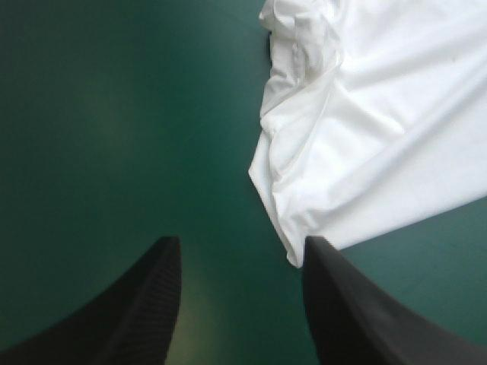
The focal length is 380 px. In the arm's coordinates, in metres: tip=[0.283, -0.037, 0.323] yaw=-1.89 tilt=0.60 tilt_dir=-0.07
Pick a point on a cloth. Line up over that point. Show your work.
Cloth: at (373, 144)
Where the gripper would land: (288, 250)
Error right in the picture ≈ 0.086 m
Error up in the picture ≈ 0.097 m
Picture right, in the arm's axes = (cos(yaw), sin(yaw)) = (cos(-1.89), sin(-1.89)) = (-0.314, -0.949)
Picture up, in the arm's axes = (-sin(yaw), cos(yaw)) = (0.949, -0.314)
Move = error right · picture right + error up · picture up = 0.086 · (-0.314, -0.949) + 0.097 · (0.949, -0.314) = (0.065, -0.112) m
Goal = tip + move = (0.283, -0.037) + (0.065, -0.112) = (0.348, -0.149) m
Distance to move = √(0.065² + (-0.112)²) = 0.129 m
Lined up already (within 0.02 m)? 0.129 ≥ 0.02, so no
